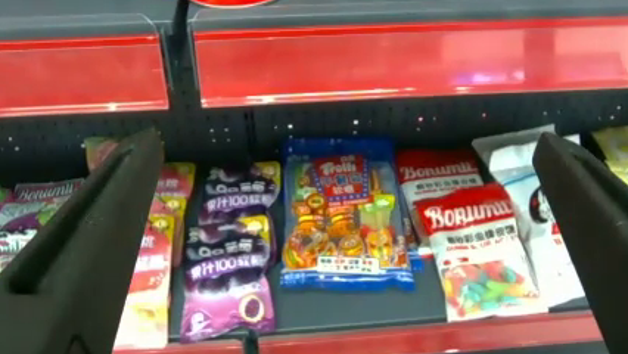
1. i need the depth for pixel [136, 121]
Maybe 0.687 meters.
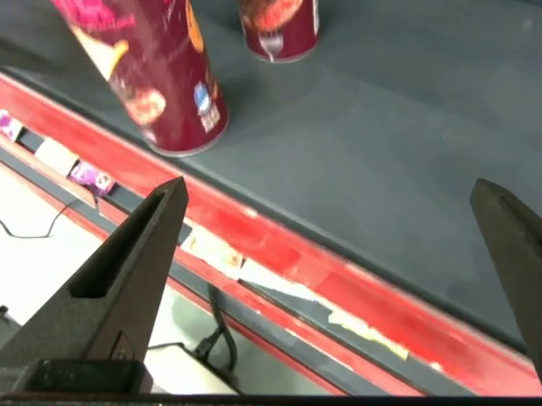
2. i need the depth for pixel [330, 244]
Maybe 0.227 meters.
